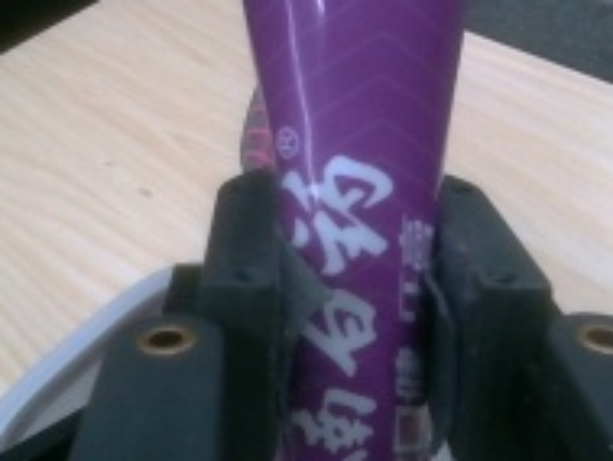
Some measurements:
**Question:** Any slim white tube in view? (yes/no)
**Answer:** No.

**Question:** Which sits in front relative to the camera, the surface at x=53, y=326 or the surface at x=309, y=251? Reply in plain English.
**Answer:** The surface at x=309, y=251 is in front.

**Question:** Checking: how far is the surface at x=546, y=193 from my camera right now? Reply in plain English.
**Answer:** Roughly 32.8 centimeters.

